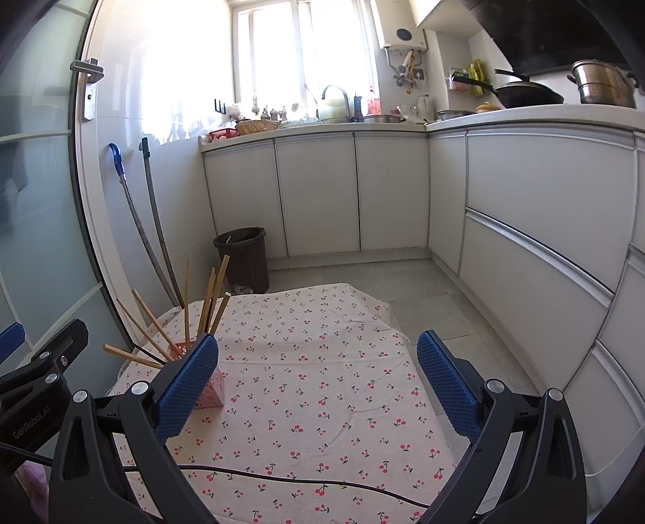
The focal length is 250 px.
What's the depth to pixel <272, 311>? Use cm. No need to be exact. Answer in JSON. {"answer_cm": 60}
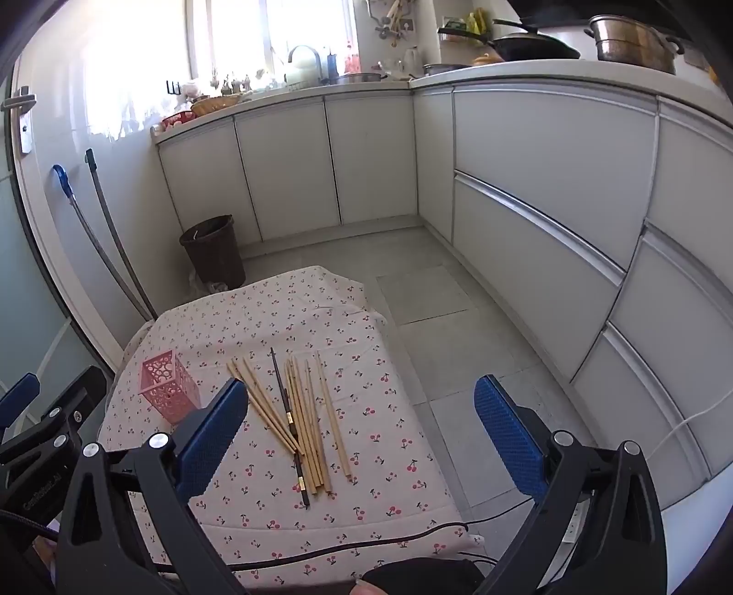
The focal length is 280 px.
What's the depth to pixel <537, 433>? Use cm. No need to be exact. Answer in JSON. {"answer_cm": 7}
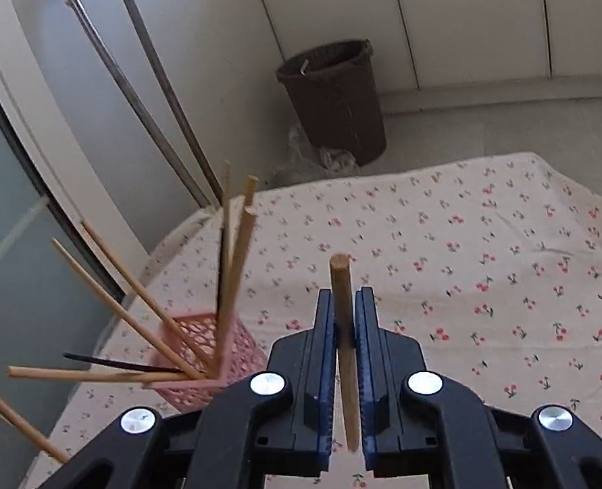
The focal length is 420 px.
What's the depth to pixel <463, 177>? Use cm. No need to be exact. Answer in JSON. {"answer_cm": 51}
